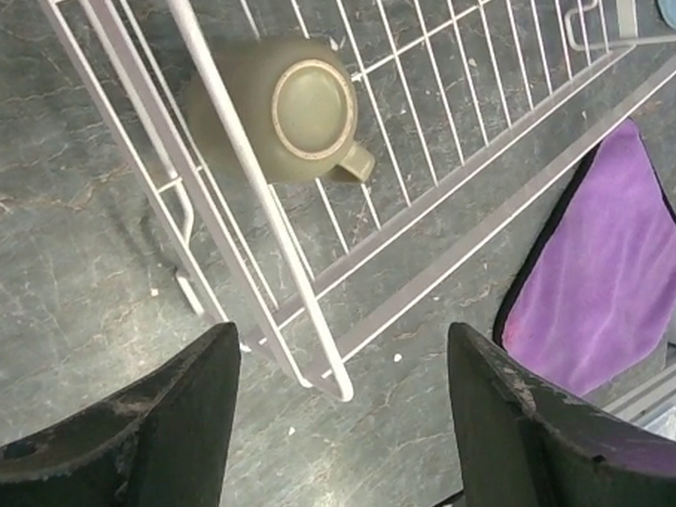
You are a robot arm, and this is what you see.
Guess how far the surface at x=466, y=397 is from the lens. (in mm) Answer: I'd say 122 millimetres.
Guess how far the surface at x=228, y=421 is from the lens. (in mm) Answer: I'd say 133 millimetres.
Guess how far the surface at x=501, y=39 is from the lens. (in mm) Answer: I'd say 441 millimetres.
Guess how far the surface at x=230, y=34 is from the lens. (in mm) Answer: I'd say 313 millimetres.
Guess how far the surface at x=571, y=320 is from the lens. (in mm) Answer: I'd say 557 millimetres.
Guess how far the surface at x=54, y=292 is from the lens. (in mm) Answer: I'd say 283 millimetres.
